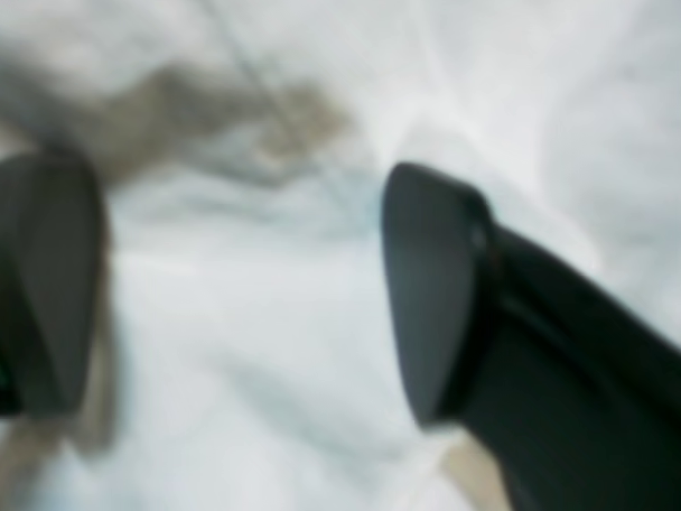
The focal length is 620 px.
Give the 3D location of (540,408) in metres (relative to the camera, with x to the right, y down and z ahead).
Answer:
(0.024, 0.019, 0.080)

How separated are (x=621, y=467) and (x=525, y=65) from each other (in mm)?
82

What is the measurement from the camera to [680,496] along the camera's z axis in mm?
64

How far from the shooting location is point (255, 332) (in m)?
0.114

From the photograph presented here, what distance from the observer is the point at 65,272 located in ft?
0.291

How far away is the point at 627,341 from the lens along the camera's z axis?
0.072 m

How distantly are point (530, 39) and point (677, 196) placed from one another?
46mm

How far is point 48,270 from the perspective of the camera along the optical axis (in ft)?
0.274

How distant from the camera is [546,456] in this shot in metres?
0.080

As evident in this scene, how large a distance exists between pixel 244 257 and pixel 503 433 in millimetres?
54

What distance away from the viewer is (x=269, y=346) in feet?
0.375

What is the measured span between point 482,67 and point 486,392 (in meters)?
0.065

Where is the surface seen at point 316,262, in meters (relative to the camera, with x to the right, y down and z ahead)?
(-0.005, 0.001, 0.116)

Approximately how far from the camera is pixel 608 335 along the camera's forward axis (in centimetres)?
7.3

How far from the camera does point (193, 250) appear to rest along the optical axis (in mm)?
112

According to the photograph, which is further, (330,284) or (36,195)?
(330,284)

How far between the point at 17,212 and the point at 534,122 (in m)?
0.099

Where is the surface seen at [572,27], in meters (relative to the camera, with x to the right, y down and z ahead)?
(0.044, -0.044, 0.126)

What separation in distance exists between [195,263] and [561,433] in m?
0.066
